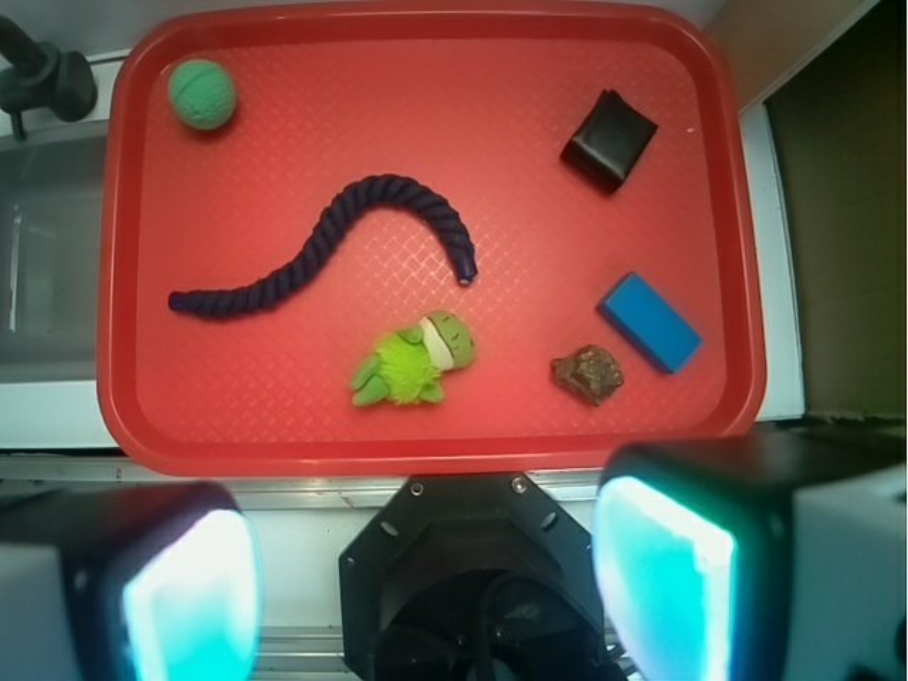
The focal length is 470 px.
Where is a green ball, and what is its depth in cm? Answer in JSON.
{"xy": [200, 92], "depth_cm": 27.3}
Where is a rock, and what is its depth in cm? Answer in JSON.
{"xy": [588, 372], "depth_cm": 25.7}
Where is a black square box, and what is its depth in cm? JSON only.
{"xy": [609, 141], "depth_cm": 27.4}
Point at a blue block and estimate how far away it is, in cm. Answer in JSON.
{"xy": [649, 322], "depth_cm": 27.3}
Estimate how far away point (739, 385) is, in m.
0.279
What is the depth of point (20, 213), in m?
0.289
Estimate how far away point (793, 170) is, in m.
0.288
